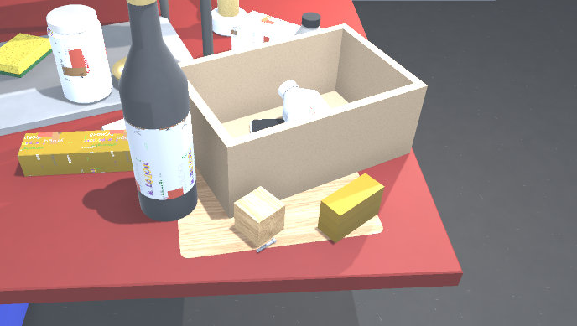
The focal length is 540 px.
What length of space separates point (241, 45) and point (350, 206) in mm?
435

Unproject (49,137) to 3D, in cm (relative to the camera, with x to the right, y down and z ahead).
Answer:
(-33.3, -3.5, 74.6)

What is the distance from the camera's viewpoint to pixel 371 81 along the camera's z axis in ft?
2.735

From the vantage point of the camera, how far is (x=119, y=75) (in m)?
0.904

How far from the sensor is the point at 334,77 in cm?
91.4

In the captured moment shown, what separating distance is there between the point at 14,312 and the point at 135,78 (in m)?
0.931

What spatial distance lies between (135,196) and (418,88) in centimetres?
41.0

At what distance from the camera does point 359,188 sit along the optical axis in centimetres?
68.4

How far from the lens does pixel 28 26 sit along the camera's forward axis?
3.480 feet

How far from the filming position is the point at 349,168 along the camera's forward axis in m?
0.768

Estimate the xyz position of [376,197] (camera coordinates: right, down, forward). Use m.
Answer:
(0.111, 0.044, 0.689)

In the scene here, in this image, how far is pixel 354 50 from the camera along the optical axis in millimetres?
848

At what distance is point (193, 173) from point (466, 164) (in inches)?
52.59

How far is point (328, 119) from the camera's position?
682 mm

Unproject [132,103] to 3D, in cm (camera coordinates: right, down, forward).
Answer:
(-16.6, -6.4, 57.4)

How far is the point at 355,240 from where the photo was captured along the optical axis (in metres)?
0.685
